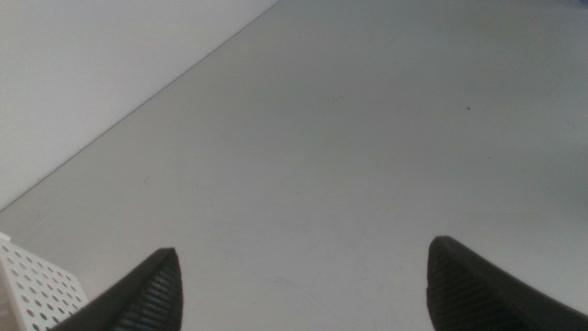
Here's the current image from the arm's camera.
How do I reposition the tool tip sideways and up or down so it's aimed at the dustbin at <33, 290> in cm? left 25.2 centimeters, down 18.1 centimeters
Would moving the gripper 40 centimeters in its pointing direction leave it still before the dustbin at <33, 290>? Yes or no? no
